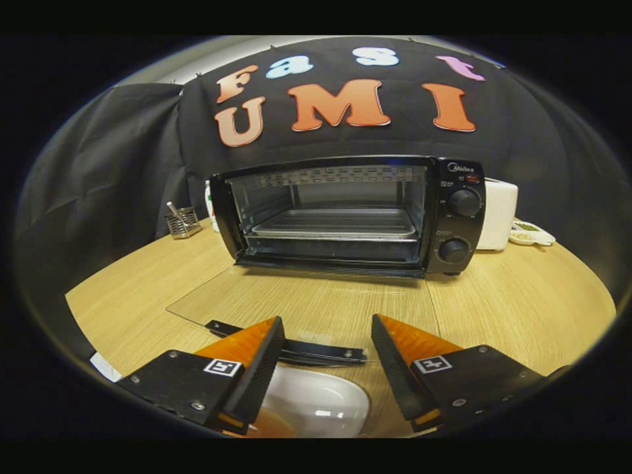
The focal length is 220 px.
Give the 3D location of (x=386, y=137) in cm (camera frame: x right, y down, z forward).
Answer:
(24.6, -41.4, 67.3)

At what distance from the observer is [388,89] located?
570 mm

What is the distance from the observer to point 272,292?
287 mm

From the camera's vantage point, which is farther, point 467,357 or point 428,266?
point 428,266

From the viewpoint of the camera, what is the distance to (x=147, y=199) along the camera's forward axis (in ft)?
2.997

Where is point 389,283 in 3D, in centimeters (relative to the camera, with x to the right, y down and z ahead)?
(10.0, 7.2, 27.6)

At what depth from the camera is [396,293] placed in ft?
0.828

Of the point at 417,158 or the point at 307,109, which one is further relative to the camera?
the point at 307,109

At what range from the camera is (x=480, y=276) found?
0.832 ft

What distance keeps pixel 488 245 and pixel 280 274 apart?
1.248 feet

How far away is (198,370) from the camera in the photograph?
2.51 inches

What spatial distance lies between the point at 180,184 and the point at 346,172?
1237 mm

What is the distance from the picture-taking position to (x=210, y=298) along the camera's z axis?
11.06 inches

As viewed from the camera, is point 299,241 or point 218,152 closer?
point 299,241

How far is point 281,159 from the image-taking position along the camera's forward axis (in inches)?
33.79

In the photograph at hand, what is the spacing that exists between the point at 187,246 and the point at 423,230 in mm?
585

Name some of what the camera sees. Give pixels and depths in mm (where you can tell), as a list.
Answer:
- toaster oven (347,214)
- white appliance (498,214): 278 mm
- white dish (315,401): 120 mm
- wooden table (512,309)
- handle (289,347): 141 mm

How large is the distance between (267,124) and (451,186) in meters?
0.852
